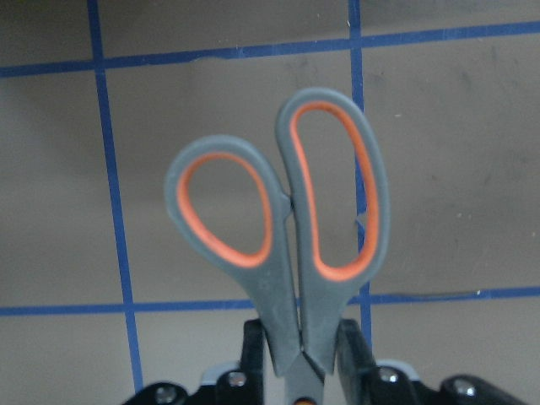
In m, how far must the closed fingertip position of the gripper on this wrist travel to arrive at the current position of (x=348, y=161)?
0.23

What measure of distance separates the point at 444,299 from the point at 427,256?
0.05m

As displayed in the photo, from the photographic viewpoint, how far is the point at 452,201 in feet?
1.20

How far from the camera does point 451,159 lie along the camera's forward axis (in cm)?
35.9

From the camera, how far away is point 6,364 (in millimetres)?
421

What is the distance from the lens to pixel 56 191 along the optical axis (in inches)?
15.34

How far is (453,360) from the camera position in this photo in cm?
38.5

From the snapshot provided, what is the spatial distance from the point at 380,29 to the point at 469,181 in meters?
0.16

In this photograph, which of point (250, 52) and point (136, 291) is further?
point (136, 291)

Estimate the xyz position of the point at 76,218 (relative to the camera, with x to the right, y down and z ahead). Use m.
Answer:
(-0.195, 0.015, 0.392)

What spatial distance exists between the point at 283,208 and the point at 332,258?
251 mm

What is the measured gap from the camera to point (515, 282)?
0.37 meters

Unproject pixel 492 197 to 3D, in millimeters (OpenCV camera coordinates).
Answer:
(204, -6, 361)

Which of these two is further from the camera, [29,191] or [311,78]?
[29,191]

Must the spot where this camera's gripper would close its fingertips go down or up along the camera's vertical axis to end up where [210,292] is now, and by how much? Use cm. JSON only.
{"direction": "down", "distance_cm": 3.1}

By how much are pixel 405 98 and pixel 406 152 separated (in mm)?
49

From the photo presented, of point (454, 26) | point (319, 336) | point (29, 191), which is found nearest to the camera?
point (319, 336)

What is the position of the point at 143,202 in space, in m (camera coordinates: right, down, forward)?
(-0.125, -0.001, 0.386)

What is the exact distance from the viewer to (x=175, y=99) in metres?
0.37

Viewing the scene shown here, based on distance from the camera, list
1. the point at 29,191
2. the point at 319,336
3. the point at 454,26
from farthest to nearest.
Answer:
the point at 29,191
the point at 454,26
the point at 319,336

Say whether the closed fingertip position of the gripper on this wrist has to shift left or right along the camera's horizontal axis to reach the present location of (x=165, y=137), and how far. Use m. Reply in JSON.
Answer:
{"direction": "left", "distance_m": 0.113}

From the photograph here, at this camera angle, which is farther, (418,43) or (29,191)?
(29,191)

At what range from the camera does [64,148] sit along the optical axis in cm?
38.3

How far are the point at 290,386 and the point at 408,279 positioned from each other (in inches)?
10.11

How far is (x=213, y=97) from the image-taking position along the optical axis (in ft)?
1.20

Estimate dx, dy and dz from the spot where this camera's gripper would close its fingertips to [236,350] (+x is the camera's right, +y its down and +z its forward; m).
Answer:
(-0.047, 0.092, 0.239)

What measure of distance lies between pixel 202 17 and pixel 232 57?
0.04 metres
